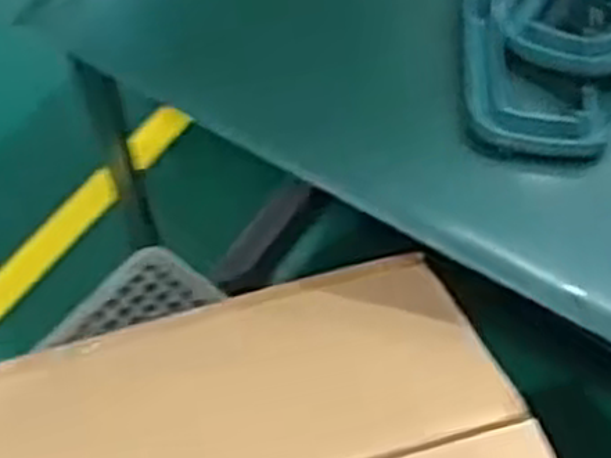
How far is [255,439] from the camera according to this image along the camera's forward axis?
741mm

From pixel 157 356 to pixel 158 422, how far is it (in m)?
0.05

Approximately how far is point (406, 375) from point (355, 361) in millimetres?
39

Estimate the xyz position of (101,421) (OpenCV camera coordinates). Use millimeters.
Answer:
(-139, 132, 723)

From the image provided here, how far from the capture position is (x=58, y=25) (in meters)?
0.81

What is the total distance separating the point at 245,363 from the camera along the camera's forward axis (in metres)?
0.76

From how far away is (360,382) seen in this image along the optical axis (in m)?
0.76

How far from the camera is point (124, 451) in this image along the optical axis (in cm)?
71.6

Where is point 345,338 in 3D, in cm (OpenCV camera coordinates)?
(3.1, 8.1, 76.8)

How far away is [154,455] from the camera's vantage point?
720mm

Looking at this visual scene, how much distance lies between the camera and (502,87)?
0.73 m

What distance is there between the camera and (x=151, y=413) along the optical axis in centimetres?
73.3

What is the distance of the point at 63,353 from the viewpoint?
2.416ft

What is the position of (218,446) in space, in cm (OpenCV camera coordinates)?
(-6.0, 15.3, 73.4)
